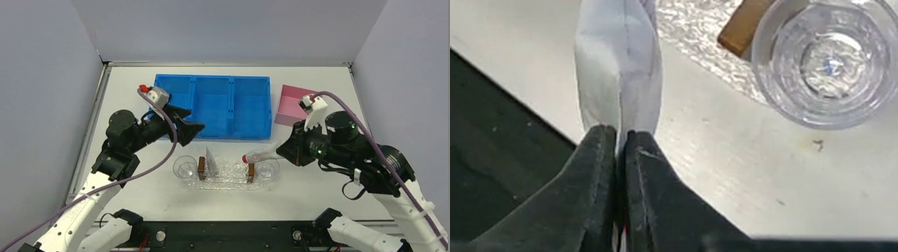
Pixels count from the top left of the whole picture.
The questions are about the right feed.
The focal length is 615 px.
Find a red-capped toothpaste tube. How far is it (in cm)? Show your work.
Pixel: (610, 42)
Edges: (574, 57), (659, 50)
Size in the image = √((659 − 574)² + (57 − 50)²) = 85 px
Actual size ≈ 2.5 cm
Depth = focal length × actual size ÷ size in the image = 615 × 2.5 ÷ 85 = 18.1 cm
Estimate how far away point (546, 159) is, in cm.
50.5
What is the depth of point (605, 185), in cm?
10.6
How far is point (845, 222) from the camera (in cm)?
41.5
